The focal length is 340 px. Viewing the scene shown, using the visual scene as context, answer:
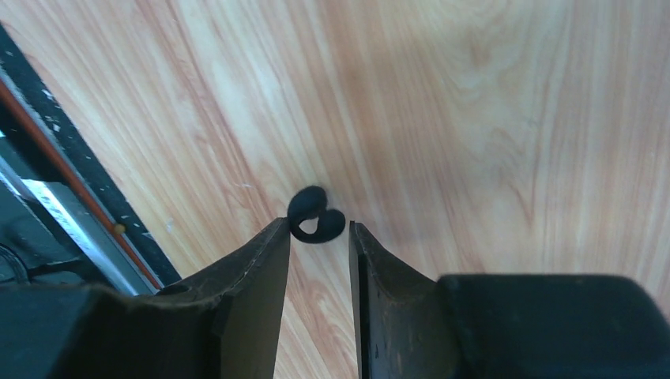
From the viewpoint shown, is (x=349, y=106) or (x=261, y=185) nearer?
(x=349, y=106)

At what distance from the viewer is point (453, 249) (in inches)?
6.65

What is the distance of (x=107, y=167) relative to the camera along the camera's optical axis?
0.524 feet

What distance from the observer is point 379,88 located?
131mm

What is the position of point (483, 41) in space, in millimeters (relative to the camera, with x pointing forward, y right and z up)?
(119, 54, 52)

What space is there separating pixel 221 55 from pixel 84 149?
0.322ft

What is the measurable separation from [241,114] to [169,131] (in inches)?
1.36

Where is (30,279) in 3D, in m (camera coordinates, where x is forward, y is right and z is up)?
(0.202, -0.182, -0.055)

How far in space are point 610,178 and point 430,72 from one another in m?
0.091

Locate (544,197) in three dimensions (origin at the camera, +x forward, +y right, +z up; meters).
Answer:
(0.149, 0.095, -0.005)

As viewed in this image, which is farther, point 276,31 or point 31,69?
point 31,69

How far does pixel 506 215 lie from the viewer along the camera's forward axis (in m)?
0.156

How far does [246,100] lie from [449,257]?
4.82 inches

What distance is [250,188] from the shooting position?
15.9cm

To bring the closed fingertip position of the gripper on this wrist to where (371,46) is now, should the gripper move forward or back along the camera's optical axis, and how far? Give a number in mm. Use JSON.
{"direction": "back", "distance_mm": 26}

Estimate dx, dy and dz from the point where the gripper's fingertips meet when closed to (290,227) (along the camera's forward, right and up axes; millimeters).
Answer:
(6, -13, 0)

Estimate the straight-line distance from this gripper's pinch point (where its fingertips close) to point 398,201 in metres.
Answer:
0.039

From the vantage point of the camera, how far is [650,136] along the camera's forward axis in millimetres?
132

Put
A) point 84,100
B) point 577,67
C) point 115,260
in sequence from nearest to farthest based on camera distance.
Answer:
1. point 577,67
2. point 84,100
3. point 115,260

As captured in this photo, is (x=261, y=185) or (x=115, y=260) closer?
(x=261, y=185)

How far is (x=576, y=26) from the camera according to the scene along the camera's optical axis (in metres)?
0.114

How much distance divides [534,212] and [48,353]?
0.171m

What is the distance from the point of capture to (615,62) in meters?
0.119

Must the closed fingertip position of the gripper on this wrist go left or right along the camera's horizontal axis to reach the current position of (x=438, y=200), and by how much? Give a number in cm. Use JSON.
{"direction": "right", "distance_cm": 5.5}

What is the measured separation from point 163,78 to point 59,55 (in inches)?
1.65

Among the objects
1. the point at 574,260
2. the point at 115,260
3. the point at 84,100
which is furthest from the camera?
the point at 115,260

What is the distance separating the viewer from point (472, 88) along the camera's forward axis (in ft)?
0.419
